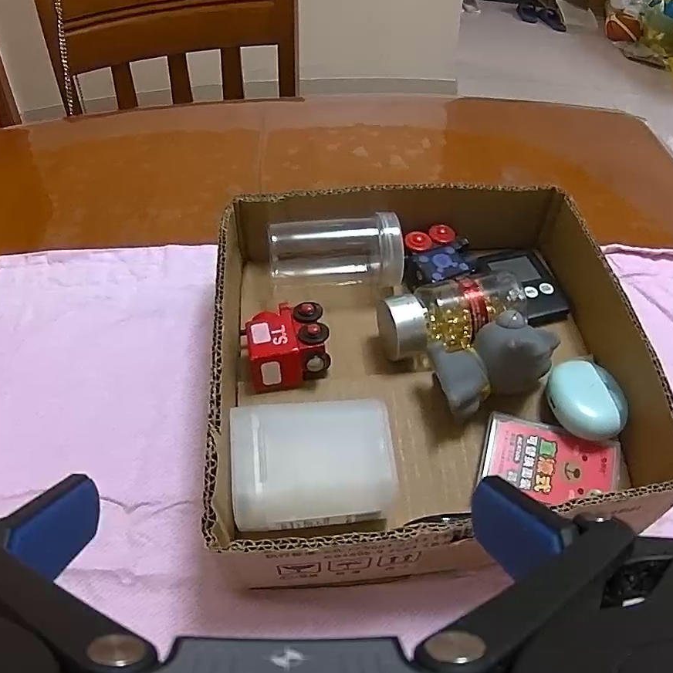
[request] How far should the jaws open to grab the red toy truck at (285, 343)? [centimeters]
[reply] The red toy truck at (285, 343): about 5.0cm.
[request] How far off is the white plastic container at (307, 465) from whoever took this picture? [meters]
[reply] It's 0.281m away.
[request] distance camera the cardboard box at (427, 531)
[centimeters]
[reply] 23.4cm.
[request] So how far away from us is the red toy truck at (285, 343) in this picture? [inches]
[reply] I'd estimate 13.3in.
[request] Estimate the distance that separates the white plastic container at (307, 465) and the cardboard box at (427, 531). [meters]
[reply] I'd say 0.072m.
